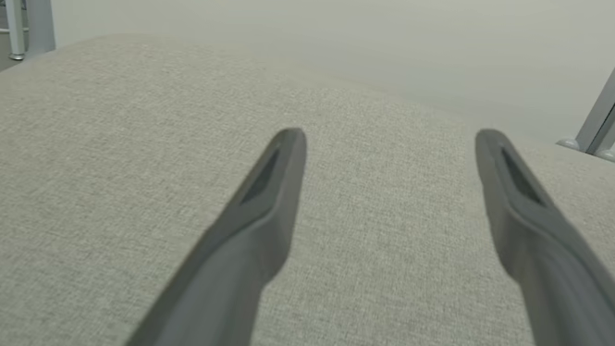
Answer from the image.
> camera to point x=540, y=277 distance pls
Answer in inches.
Estimated at 2.7 in.
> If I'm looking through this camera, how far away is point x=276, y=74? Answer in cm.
Maybe 45.3 cm.
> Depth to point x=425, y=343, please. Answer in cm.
I'd say 22.7 cm.
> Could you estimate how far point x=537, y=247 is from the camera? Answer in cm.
Roughly 7.0 cm from the viewpoint.
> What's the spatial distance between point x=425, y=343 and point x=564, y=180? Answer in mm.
Somewhere around 221 mm.
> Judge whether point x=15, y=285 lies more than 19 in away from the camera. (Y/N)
N
